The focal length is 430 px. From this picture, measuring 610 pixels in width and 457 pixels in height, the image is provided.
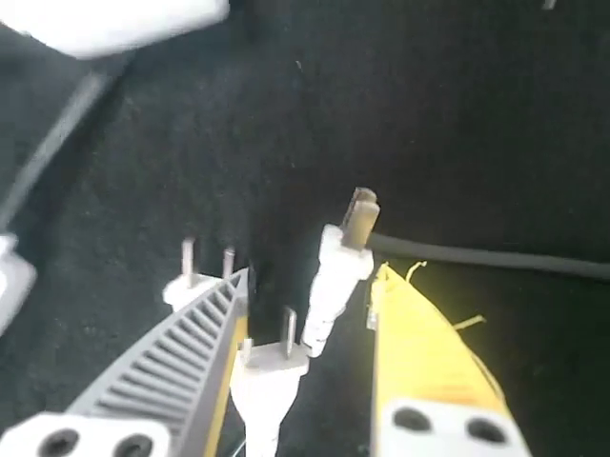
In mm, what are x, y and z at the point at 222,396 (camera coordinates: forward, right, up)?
(98, -16, -39)

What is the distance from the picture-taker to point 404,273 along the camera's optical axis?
0.437 feet

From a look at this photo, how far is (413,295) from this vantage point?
0.111m

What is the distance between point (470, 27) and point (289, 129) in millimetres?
60

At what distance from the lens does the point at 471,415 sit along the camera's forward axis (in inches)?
2.93

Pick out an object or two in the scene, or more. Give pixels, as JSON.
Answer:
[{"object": "two-prong plug", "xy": [269, 366]}]

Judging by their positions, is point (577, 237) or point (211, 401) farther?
point (577, 237)

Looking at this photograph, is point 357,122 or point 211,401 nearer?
point 211,401

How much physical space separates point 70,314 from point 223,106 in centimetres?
8.4

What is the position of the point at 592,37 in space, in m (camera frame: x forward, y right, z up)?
(0.125, 0.086, 0.054)

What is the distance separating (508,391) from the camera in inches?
5.29

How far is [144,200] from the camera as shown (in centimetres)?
13.7

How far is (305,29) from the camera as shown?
0.130m

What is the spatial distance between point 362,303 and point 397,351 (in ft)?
0.138

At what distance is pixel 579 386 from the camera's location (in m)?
0.133

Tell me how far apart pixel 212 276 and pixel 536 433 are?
11.2cm

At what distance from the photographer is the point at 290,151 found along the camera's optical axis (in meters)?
0.133
